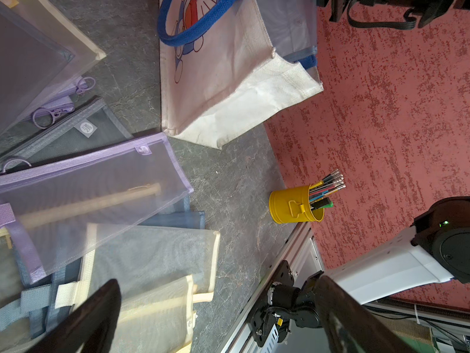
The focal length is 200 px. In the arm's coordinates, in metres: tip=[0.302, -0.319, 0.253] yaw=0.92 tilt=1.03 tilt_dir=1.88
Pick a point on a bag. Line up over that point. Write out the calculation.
Bag: pixel (229, 82)
Where the gripper would land: (100, 261)
Offset right in the image ≈ 0.089 m
Offset up in the image ≈ 0.212 m
Image right, in the arm's axes = (cos(yaw), sin(yaw)) = (cos(0.92), sin(0.92)) = (0.606, 0.796)
Image up, in the arm's axes = (-sin(yaw), cos(yaw)) = (-0.796, 0.606)
Move = offset right * image right + offset up * image up = 0.089 * (0.606, 0.796) + 0.212 * (-0.796, 0.606) = (-0.115, 0.199) m
Goal = tip + move = (0.302, -0.319) + (-0.115, 0.199) = (0.187, -0.120) m
Distance to move = sqrt((-0.115)^2 + 0.199^2) = 0.230 m
Lined up already (within 0.02 m)? 0.230 >= 0.02, so no
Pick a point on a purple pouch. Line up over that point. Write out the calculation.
Purple pouch: pixel (51, 202)
Where the gripper would land: (100, 261)
Offset right in the image ≈ -0.058 m
Offset up in the image ≈ 0.063 m
Image right, in the arm's axes = (cos(yaw), sin(yaw)) = (cos(0.92), sin(0.92)) = (0.606, 0.796)
Image up, in the arm's axes = (-sin(yaw), cos(yaw)) = (-0.796, 0.606)
Move = offset right * image right + offset up * image up = -0.058 * (0.606, 0.796) + 0.063 * (-0.796, 0.606) = (-0.085, -0.008) m
Goal = tip + move = (0.302, -0.319) + (-0.085, -0.008) = (0.217, -0.327) m
Distance to move = sqrt((-0.085)^2 + (-0.008)^2) = 0.085 m
Lined up already (within 0.02 m)? 0.085 >= 0.02, so no
